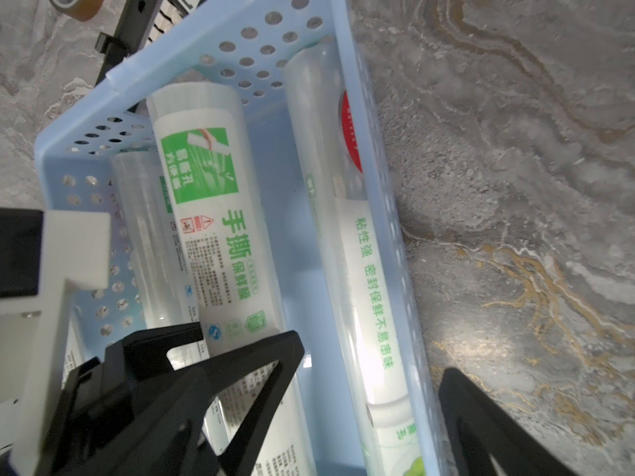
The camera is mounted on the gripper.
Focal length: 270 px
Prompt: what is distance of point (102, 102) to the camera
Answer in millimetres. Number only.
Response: 165

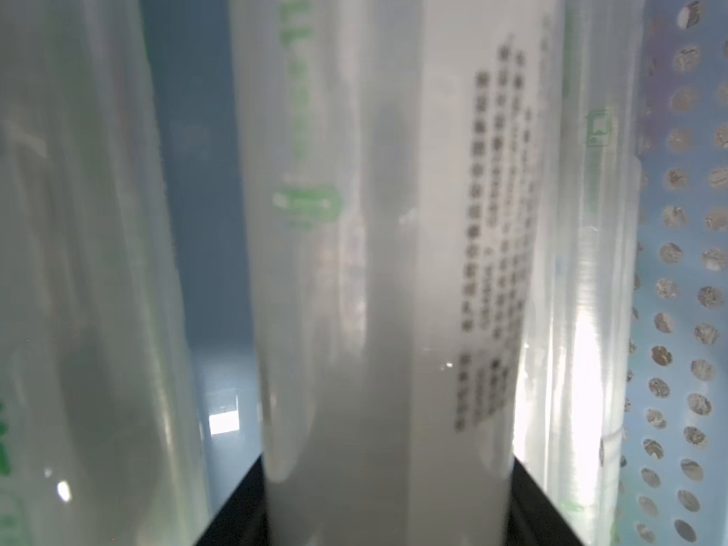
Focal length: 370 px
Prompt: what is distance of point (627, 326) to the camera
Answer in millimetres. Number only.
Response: 147

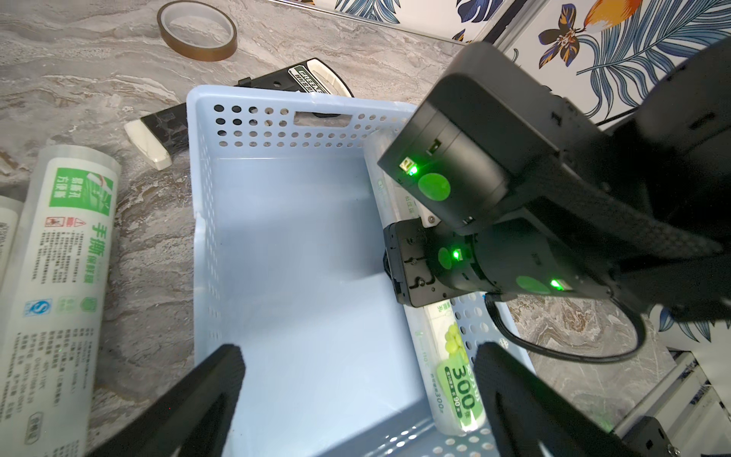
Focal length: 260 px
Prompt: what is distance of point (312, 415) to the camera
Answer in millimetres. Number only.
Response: 222

